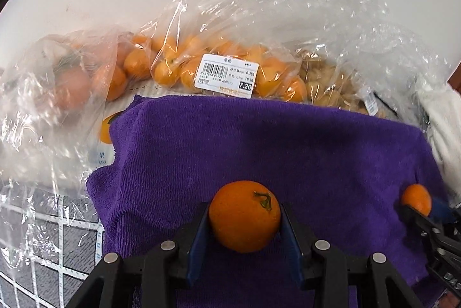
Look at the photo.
Straight-line distance, the orange located at x=243, y=210 to the purple cloth located at x=343, y=168 (cm)? Answer in JSON. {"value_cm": 11.8}
What's the actual width across the orange located at x=243, y=210 (cm)? Answer in JSON. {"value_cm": 3.9}
which one closer to camera, the orange located at x=243, y=210 or the purple cloth? Answer in JSON. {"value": "orange"}
